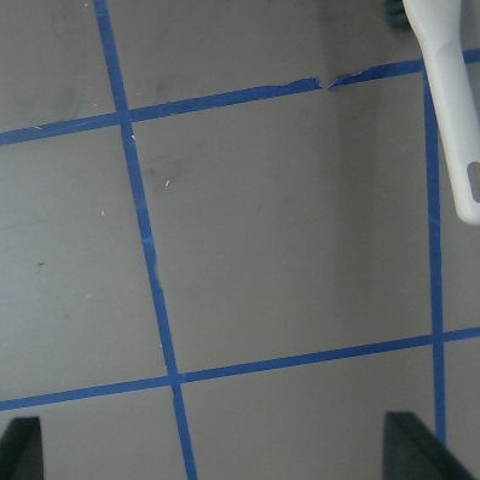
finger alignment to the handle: right by 0.18 meters, up by 0.10 meters
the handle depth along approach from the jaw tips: 0.22 meters
